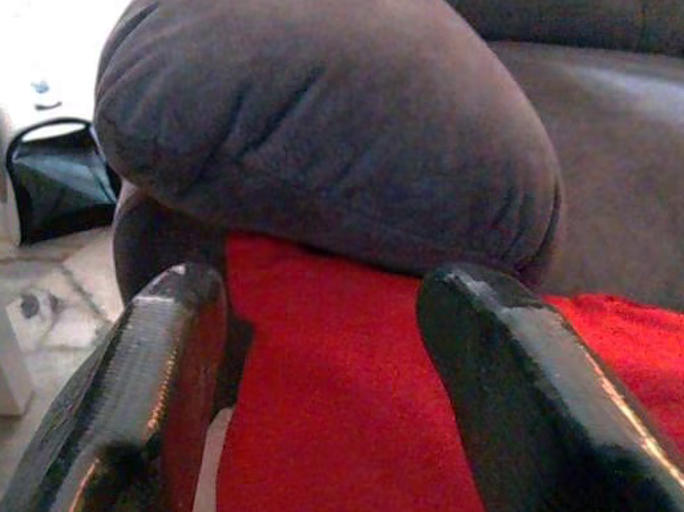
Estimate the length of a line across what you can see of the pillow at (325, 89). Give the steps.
Physical size ≈ 22.3 cm
Edges: (111, 35), (551, 148)
Apparent size = sqrt((551 - 111)^2 + (148 - 35)^2) = 454 px
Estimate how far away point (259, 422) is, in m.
0.252
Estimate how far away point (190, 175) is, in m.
0.231
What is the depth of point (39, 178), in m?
0.901
